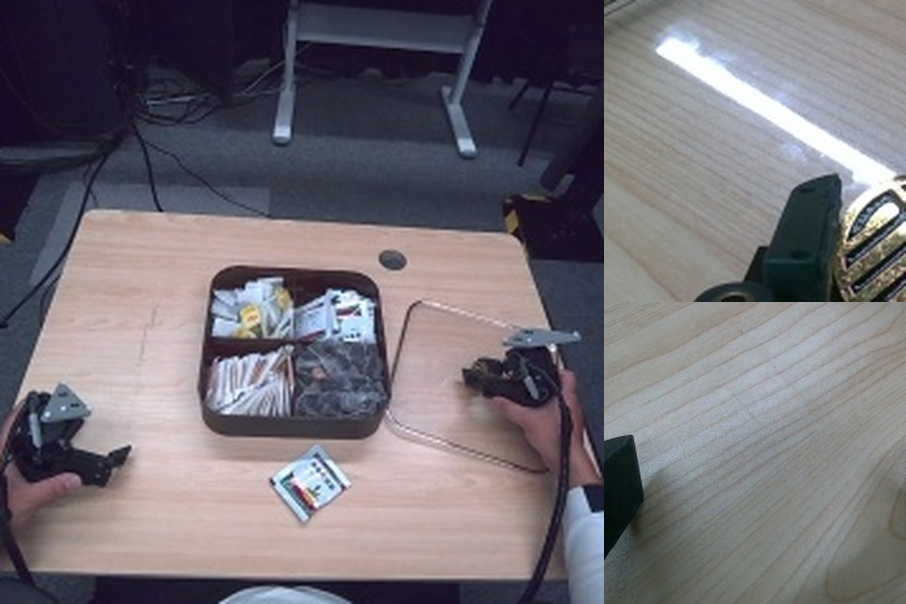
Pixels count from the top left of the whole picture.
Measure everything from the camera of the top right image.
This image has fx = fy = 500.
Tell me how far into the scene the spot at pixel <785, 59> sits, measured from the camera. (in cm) 15.0 centimeters
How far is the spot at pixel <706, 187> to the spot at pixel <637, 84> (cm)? 4.2 centimeters
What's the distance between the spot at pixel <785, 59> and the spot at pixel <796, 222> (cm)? 8.0 centimeters
